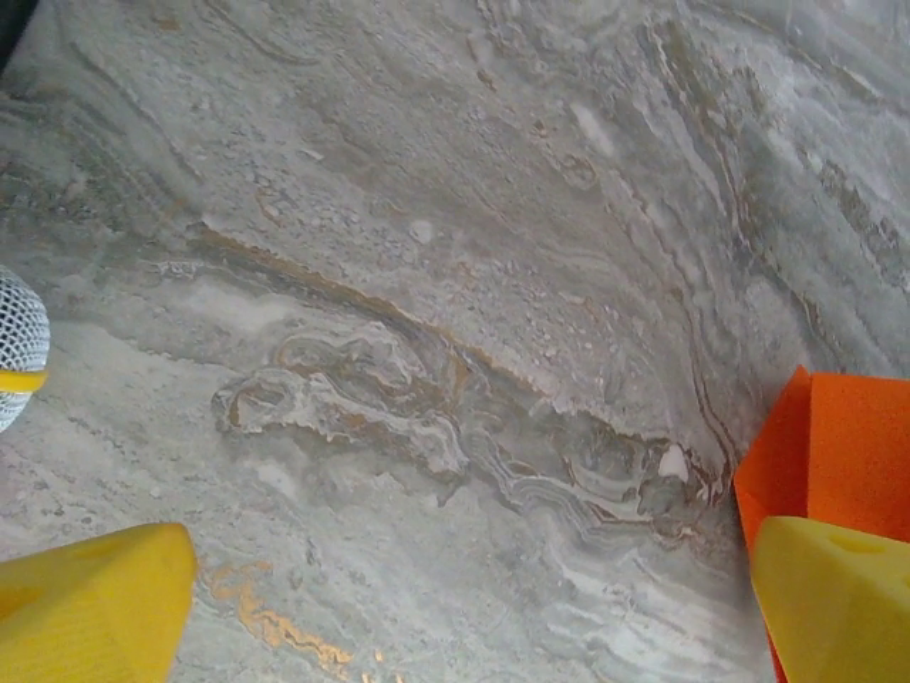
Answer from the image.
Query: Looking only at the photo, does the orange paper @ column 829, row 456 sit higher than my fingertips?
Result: Yes.
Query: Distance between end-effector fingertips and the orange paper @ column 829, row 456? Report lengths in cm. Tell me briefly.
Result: roughly 27.0 centimeters
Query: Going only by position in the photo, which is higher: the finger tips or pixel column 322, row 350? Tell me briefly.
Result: In the photo, pixel column 322, row 350 appears higher than the finger tips.
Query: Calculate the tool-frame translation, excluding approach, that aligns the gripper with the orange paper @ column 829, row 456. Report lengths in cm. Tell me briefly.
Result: Go 18.6 centimeters to the right and 10.4 centimeters down.
